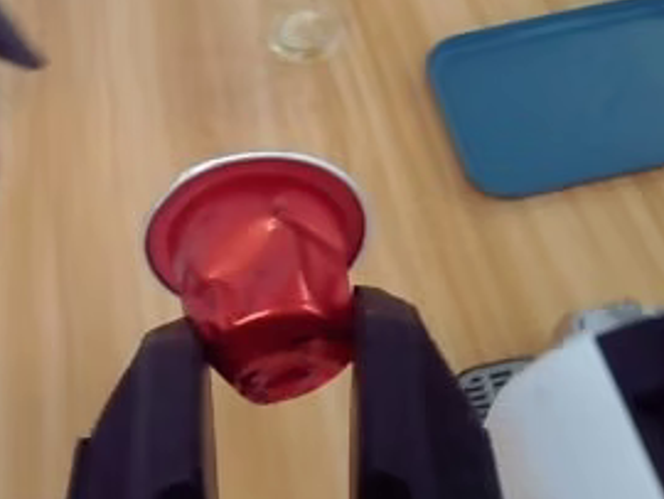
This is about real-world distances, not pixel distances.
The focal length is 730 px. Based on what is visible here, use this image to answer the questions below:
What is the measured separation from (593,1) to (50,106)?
18.64 inches

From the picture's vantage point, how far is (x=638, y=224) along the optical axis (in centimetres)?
54.3

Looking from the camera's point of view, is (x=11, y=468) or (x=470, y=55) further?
(x=470, y=55)

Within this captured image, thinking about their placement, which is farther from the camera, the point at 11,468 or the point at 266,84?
the point at 266,84

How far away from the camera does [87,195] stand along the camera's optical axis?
1.895 feet

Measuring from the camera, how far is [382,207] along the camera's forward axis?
56.1 centimetres

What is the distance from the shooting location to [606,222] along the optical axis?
546 mm

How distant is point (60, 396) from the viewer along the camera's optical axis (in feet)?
1.57

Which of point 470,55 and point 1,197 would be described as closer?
point 1,197

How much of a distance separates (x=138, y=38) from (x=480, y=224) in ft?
1.17

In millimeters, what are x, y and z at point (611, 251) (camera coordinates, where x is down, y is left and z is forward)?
(3, -193, 531)

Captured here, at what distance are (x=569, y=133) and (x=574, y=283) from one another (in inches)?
5.26

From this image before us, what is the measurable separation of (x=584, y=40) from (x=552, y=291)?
0.24 metres

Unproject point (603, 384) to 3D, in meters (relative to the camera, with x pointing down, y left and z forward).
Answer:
(0.045, -0.090, 0.248)

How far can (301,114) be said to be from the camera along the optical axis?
2.024 ft

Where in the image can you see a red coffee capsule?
[254, 269]

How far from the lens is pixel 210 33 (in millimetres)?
675

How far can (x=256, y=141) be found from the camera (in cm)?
60.3
